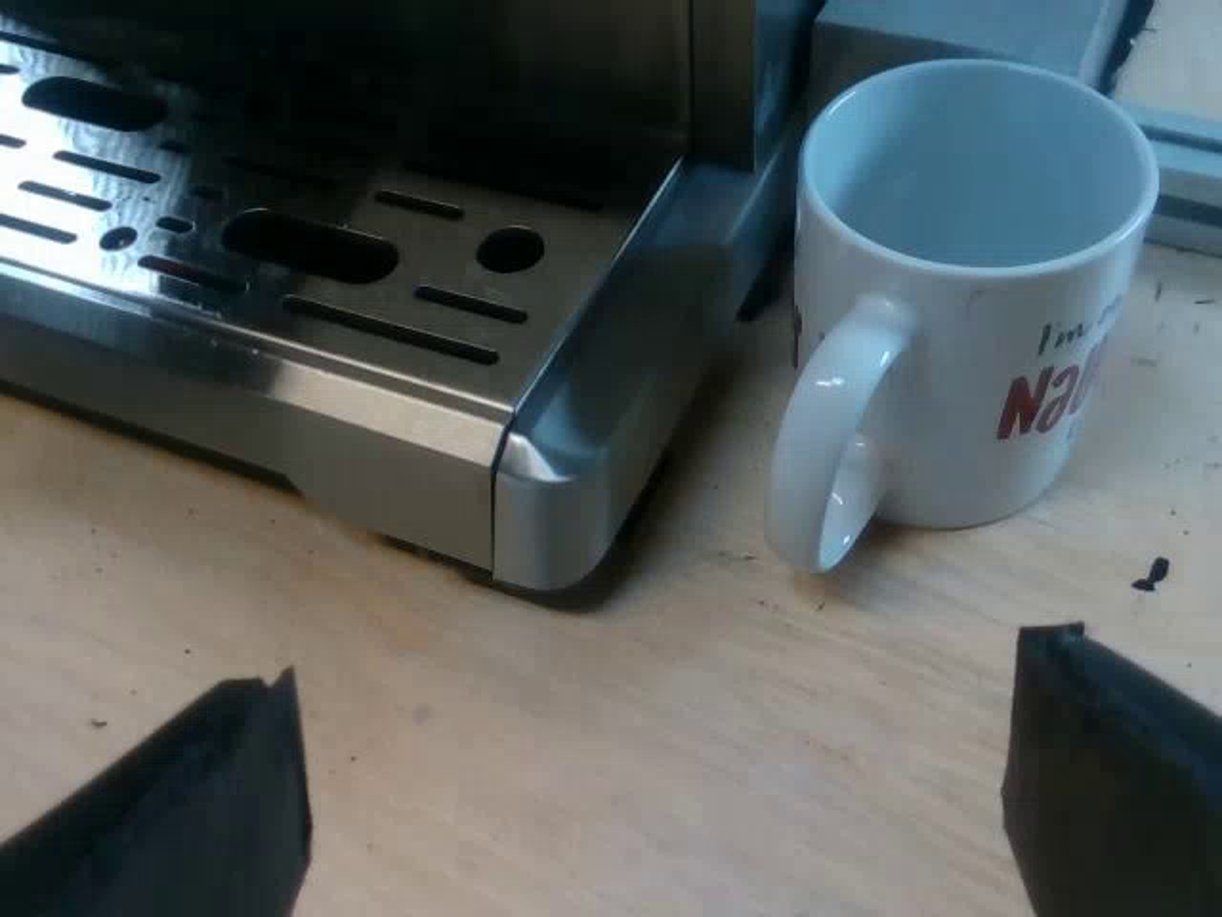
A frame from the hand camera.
the white mug width estimate: 7 centimeters
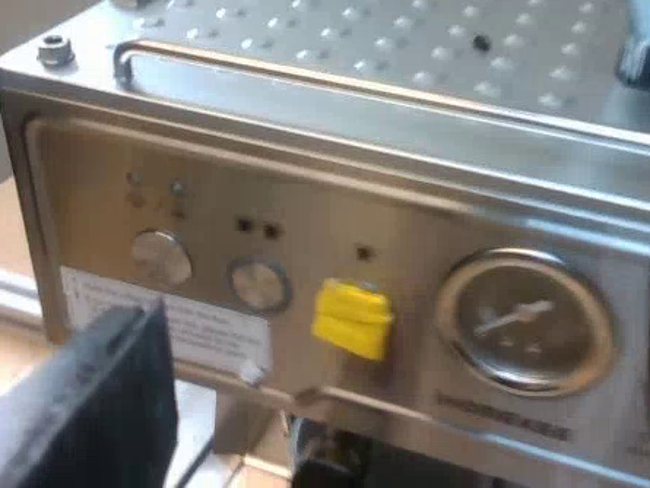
the gauge at (523, 320) width estimate: 5 centimeters
